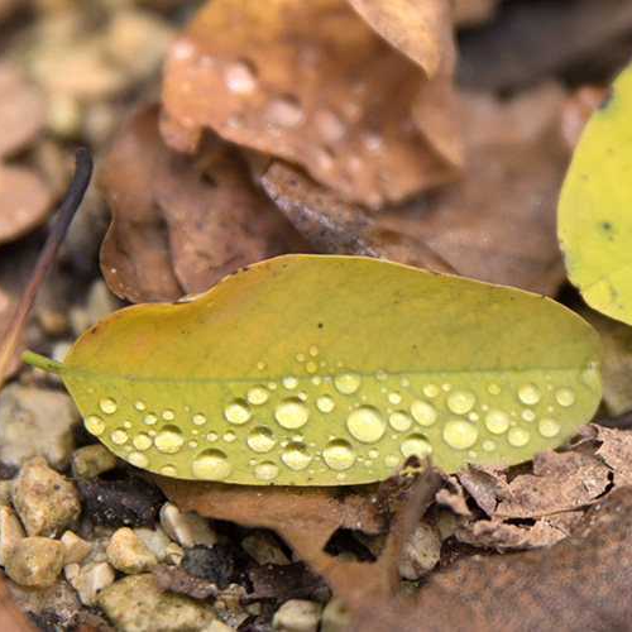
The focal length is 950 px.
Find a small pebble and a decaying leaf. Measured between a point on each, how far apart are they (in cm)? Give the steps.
Small pebble: at (44, 499), depth: about 7.0 cm
Decaying leaf: at (333, 377), depth: about 6.7 cm
Gap across the image: about 2.3 cm
Depth gap = 7.0 - 6.7 = 0.3 cm
Distance = sqrt(gap across the image^2 + depth gap^2) = sqrt(2.3^2 + 0.3^2) = 2.3 cm
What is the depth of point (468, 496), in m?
0.068
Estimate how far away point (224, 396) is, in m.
0.067
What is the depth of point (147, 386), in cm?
6.8
